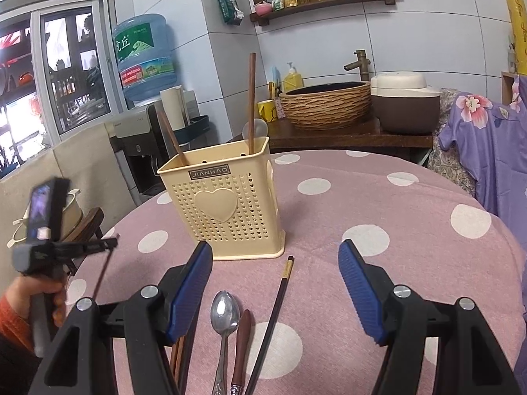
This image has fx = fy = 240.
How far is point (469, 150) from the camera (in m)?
0.537
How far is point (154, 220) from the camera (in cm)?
50.0
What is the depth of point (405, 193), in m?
0.397
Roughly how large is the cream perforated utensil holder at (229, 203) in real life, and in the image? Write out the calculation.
Real size ~ 16.9 cm
Opposite edges: (211, 146), (231, 259)
Size in the image = sqrt((231 - 211)**2 + (259 - 146)**2) = 115 px
